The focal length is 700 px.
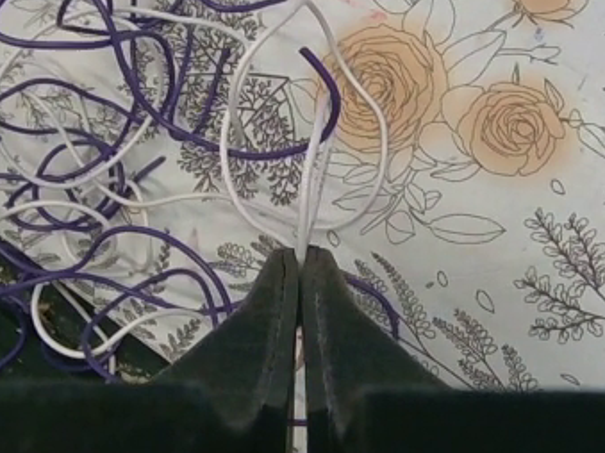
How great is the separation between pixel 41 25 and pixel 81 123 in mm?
43

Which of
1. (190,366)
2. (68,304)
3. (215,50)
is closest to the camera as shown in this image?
(190,366)

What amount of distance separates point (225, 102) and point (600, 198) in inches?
4.61

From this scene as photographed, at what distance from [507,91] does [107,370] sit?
6.33 inches

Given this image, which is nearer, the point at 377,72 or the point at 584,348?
the point at 584,348

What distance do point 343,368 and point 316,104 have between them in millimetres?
141

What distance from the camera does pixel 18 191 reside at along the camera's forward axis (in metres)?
0.258

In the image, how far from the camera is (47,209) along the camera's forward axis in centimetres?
25.2

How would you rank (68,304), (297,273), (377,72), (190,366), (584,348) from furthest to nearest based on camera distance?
(68,304)
(377,72)
(584,348)
(297,273)
(190,366)

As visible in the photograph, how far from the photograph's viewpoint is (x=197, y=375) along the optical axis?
82 mm

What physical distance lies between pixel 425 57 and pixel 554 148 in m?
0.045

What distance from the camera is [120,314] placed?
239 millimetres

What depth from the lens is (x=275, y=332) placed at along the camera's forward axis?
0.321 feet

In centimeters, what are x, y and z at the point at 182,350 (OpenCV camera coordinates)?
(-3.8, 4.0, 23.0)

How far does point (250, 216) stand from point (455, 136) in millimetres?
68

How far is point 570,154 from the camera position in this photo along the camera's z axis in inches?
7.38

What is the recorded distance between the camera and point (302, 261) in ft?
0.452

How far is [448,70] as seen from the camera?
20.0 centimetres

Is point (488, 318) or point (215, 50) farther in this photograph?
point (215, 50)

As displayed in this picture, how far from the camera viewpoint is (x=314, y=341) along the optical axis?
96 millimetres

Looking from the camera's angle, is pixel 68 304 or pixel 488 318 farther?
pixel 68 304

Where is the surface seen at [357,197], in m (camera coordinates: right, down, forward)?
(0.017, -0.009, 0.209)

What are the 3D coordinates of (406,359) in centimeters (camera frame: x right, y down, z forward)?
(1.3, 1.7, 8.9)
